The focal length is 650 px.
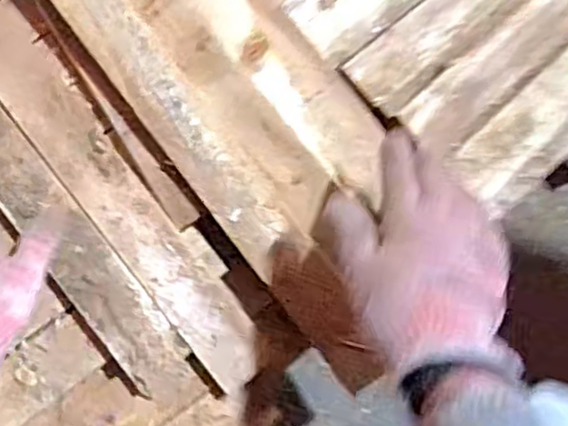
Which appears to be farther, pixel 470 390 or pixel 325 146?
pixel 325 146

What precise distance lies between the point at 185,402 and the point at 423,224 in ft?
0.822

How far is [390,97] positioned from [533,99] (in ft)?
0.470

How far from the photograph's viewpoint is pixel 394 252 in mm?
431

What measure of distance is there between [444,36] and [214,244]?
30.4 cm

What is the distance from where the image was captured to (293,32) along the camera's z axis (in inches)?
23.61

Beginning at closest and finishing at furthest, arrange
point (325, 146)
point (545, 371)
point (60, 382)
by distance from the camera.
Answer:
point (60, 382), point (325, 146), point (545, 371)

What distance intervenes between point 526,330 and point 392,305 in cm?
55.1

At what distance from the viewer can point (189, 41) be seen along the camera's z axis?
0.542m

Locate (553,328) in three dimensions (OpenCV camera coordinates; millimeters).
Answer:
(342, 143, 905)

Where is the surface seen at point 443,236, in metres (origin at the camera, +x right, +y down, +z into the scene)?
(0.104, 0.014, 0.452)

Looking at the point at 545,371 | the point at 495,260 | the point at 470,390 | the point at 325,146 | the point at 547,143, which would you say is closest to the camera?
the point at 470,390

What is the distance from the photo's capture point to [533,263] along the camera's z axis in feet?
2.978

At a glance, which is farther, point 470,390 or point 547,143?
point 547,143

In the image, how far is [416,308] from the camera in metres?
0.405

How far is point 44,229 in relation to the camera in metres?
0.474

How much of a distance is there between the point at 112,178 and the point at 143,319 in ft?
0.392

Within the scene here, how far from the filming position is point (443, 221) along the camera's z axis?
1.530 feet

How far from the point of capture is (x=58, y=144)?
532 mm

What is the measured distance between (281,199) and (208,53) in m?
0.141

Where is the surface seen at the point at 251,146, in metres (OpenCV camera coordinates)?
(-0.029, -0.057, 0.545)

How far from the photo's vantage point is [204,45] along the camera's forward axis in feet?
1.788

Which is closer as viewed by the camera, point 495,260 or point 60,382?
point 495,260
